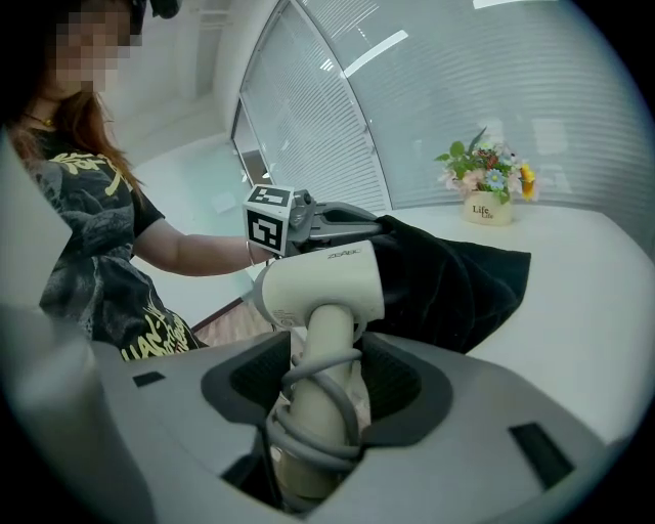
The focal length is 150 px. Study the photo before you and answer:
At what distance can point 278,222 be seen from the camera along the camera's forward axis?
0.176 metres

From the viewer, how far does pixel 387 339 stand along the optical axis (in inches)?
3.09

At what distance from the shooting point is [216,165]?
5.647 ft

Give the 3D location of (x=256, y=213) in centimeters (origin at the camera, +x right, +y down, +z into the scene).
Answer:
(-8.8, -5.6, 17.5)

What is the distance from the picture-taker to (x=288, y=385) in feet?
0.241

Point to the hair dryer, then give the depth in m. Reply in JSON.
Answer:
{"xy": [322, 288], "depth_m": 0.100}

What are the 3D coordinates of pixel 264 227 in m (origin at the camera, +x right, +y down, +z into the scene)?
(-0.081, -0.040, 0.186)

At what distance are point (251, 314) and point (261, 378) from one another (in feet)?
6.877

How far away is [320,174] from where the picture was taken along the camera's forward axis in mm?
876

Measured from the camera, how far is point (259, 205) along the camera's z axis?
0.176 meters

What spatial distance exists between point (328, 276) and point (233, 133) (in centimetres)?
272.4

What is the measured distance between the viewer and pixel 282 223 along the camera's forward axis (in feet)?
0.575

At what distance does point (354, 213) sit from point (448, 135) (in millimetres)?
489

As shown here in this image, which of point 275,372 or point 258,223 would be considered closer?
point 275,372

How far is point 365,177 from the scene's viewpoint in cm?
66.2

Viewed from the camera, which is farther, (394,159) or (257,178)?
(257,178)

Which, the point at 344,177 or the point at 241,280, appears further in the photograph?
the point at 241,280

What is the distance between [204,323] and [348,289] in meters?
2.759
